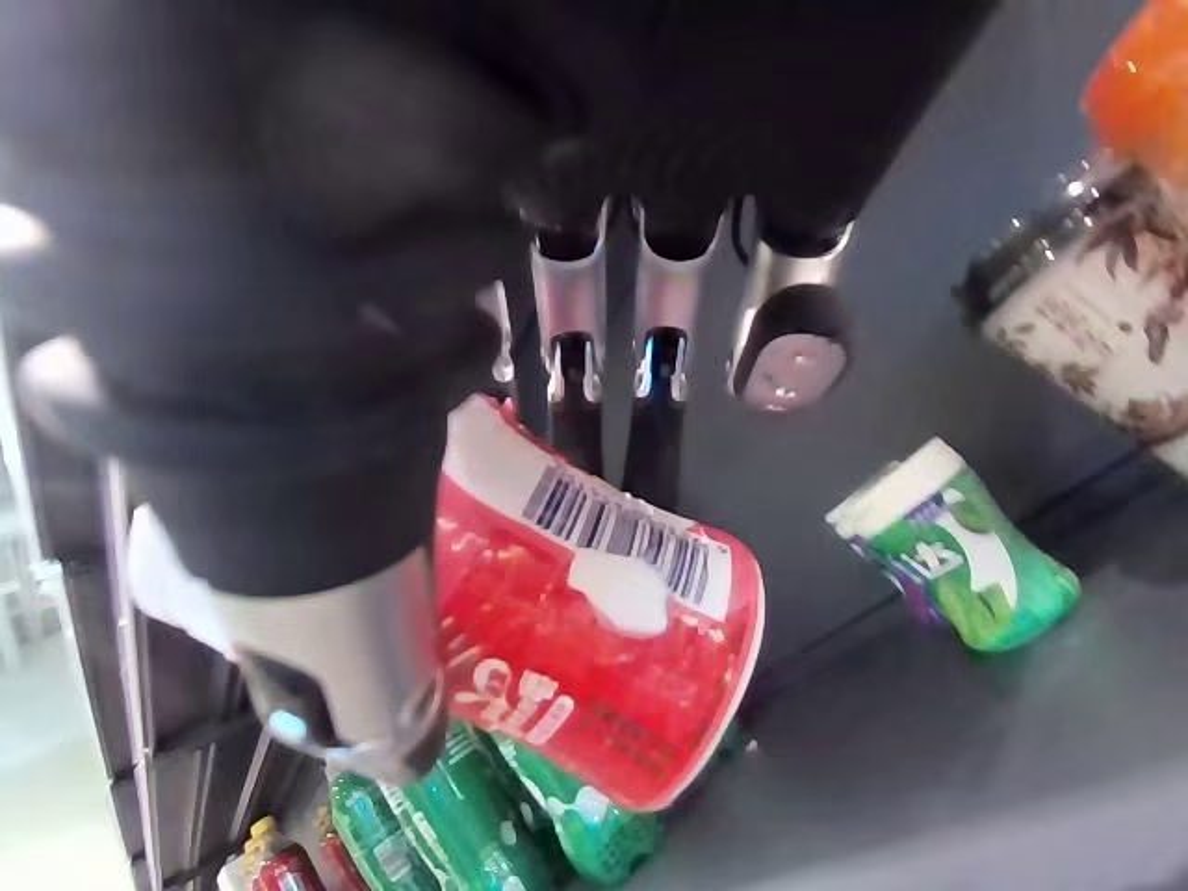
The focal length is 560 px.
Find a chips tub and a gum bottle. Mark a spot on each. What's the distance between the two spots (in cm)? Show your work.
Chips tub: at (594, 633), depth: about 10.5 cm
Gum bottle: at (956, 546), depth: about 28.2 cm
Offset across the image: about 18.5 cm
Depth offset = 28.2 - 10.5 = 17.7 cm
Total distance = sqrt(offset across the image^2 + depth offset^2) = sqrt(18.5^2 + 17.7^2) = 25.6 cm
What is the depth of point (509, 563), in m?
0.104
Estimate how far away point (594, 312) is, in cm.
14.6
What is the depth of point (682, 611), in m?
0.109
